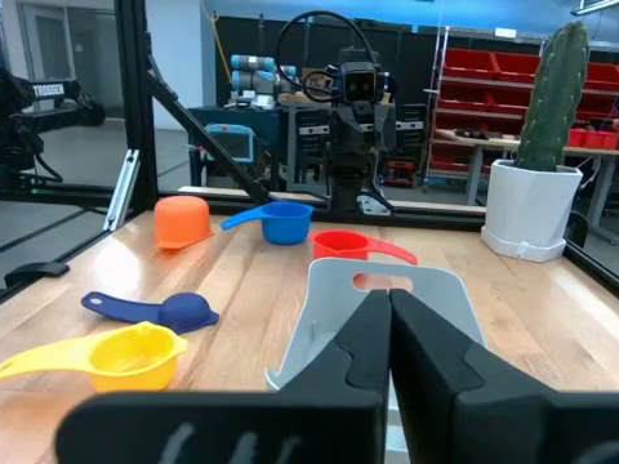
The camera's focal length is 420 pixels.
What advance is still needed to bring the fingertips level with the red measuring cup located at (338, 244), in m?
approximately 0.418 metres
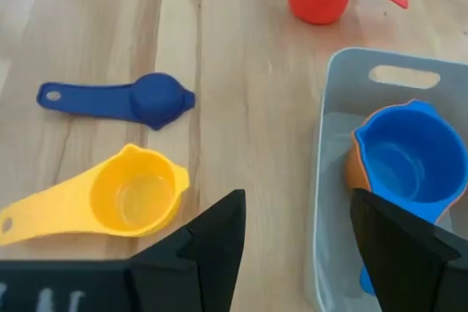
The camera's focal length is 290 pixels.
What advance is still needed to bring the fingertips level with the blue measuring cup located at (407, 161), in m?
approximately 0.133 metres
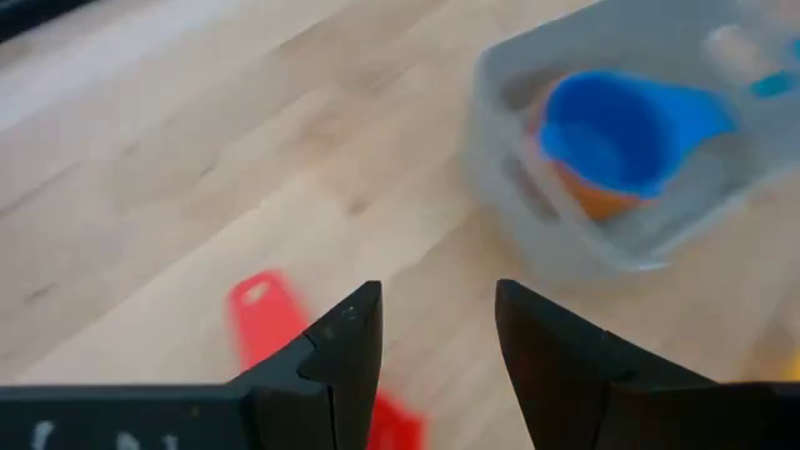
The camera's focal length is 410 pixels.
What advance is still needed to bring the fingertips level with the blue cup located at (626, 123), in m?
approximately 0.156 metres
